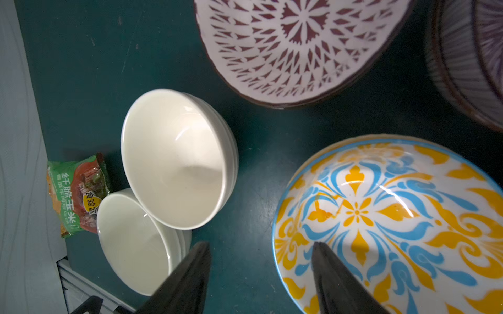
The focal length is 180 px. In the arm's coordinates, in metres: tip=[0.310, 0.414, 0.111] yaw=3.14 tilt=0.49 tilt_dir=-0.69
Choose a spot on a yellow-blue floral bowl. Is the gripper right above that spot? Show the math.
Yellow-blue floral bowl: at (402, 206)
Where the gripper would land: (273, 220)
Error right in the image ~ 0.089 m
Error up in the image ~ 0.008 m
Image right, in the arm's axes = (cos(yaw), sin(yaw)) = (cos(3.14), sin(3.14)) = (-1.000, 0.002)
Image up, in the arm's axes = (-sin(yaw), cos(yaw)) = (-0.002, -1.000)
Move = error right * image right + error up * image up = 0.089 * (-1.000, 0.002) + 0.008 * (-0.002, -1.000) = (-0.089, -0.008) m
Goal = tip + move = (0.310, 0.414) + (-0.089, -0.008) = (0.221, 0.406) m
Length of the move = sqrt((-0.089)**2 + (-0.008)**2) = 0.089 m
Lined up (within 0.02 m)? 0.089 >= 0.02, so no
